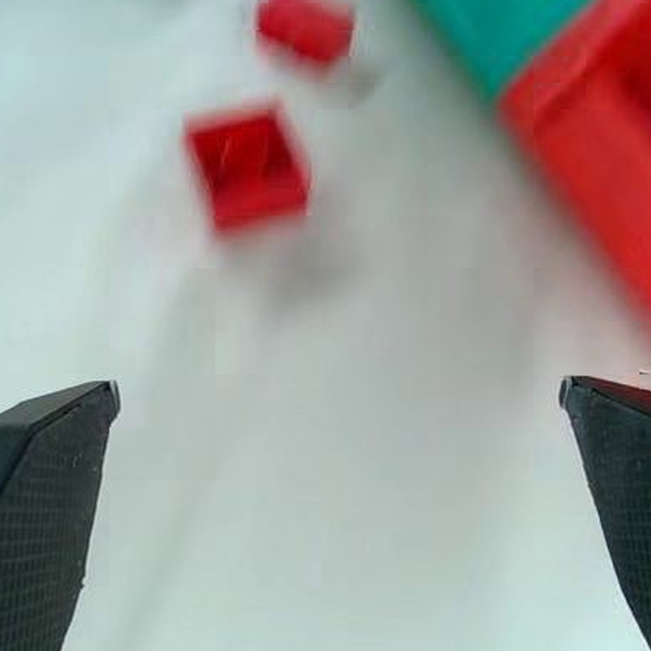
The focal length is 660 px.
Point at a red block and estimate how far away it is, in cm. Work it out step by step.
Pixel: (252, 173)
Edges: (236, 111), (264, 220)
Apparent size = √((264 − 236)² + (220 − 111)²) = 113 px
True size ≈ 3.5 cm
Depth = focal length × true size / apparent size = 660 × 3.5 / 113 = 20.4 cm
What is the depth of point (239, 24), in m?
0.255
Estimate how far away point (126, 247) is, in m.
0.210
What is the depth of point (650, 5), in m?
0.181
